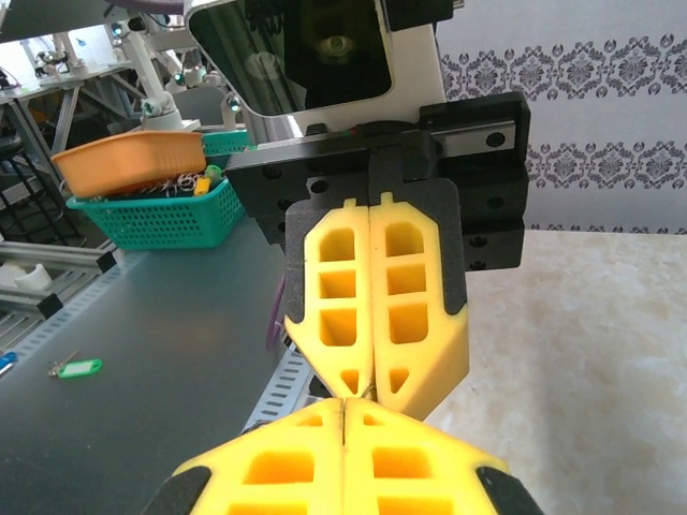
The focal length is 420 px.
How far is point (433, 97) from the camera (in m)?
0.142
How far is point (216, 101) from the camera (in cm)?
128.3
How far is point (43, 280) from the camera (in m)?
0.681
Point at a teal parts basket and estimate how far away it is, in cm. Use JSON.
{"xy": [162, 220], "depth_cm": 66.3}
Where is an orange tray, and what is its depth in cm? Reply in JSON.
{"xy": [123, 161], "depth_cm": 61.1}
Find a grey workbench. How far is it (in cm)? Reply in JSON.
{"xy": [130, 366], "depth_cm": 49.8}
